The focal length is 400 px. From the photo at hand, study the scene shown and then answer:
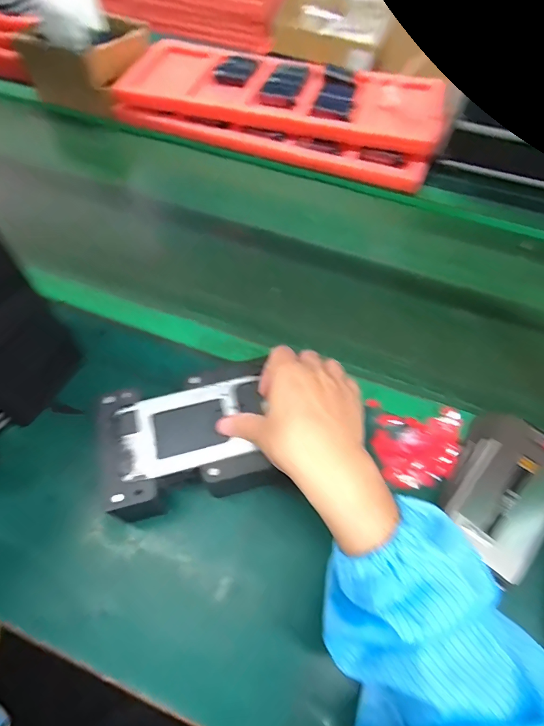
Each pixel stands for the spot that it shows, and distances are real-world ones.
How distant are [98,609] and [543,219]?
802 millimetres

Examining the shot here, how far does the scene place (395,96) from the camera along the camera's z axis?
2.323 feet

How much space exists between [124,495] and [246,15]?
85.14 inches

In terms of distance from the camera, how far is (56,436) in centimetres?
41.9

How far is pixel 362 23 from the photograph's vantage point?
1.642 m

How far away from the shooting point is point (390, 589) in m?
0.236

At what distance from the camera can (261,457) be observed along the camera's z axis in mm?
352

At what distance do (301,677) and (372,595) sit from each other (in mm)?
166

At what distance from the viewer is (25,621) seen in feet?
1.099

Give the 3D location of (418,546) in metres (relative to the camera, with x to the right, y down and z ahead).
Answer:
(0.091, 0.114, 0.248)

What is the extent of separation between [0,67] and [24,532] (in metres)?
0.961

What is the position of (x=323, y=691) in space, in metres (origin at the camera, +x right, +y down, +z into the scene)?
(0.043, 0.272, 0.330)

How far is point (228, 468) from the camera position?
1.149ft

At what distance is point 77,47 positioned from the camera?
685mm

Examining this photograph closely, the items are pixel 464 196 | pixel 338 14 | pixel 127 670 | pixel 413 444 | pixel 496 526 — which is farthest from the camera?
pixel 338 14

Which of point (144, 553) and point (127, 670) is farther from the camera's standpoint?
point (144, 553)

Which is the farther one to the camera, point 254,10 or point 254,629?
point 254,10

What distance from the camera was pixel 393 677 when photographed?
0.788ft

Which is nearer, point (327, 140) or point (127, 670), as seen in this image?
point (127, 670)

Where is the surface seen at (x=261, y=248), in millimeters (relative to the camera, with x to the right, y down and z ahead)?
(-16, -169, 587)

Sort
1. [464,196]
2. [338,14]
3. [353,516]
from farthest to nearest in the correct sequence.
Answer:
[338,14], [464,196], [353,516]

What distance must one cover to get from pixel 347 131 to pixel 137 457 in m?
0.623

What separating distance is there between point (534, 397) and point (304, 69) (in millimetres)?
715
